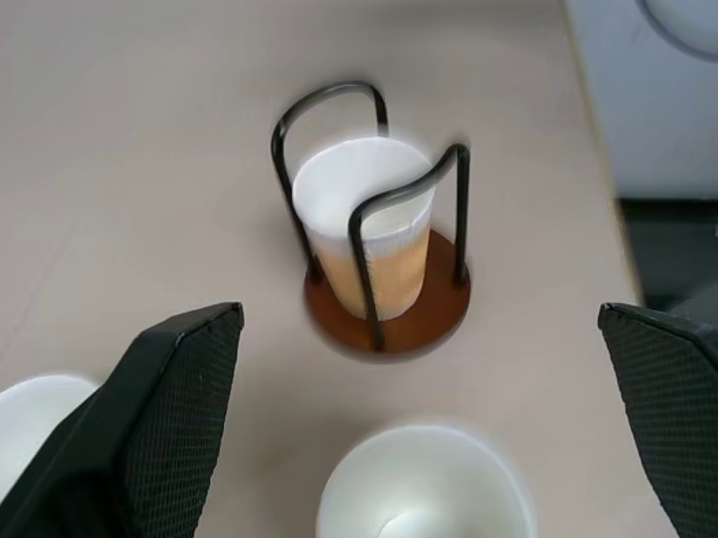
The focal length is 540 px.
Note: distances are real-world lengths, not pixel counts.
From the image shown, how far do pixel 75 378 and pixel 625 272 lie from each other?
0.30 metres

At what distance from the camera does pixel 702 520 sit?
72 millimetres

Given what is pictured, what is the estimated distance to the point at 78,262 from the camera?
1.223 feet

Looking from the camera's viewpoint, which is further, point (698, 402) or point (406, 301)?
point (406, 301)

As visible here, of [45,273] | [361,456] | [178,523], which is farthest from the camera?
[45,273]

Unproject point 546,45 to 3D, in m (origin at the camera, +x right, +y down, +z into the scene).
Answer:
(0.157, -0.187, 0.448)

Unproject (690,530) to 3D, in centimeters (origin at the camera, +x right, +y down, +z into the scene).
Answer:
(4.8, 3.8, 7.5)

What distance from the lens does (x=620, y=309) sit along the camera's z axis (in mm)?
96

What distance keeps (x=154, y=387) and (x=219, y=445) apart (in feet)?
0.09

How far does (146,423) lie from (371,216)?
20.1 centimetres

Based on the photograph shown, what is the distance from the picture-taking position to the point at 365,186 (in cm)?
28.0

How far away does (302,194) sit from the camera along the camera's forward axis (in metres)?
0.27

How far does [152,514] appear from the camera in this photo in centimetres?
6.5

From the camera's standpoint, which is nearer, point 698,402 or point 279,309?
point 698,402

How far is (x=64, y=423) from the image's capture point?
65 mm

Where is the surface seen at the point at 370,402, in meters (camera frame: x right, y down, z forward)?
(0.006, 0.072, 0.291)

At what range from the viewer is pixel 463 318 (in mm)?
306

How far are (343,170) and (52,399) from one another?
17.8 cm

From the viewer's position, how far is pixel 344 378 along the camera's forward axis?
0.30 meters

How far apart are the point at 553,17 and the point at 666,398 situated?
0.48 metres

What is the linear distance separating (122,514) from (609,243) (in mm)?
324

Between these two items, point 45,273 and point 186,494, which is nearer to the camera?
point 186,494

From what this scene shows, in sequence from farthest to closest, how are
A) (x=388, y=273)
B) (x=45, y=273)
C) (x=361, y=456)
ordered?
(x=45, y=273) → (x=388, y=273) → (x=361, y=456)
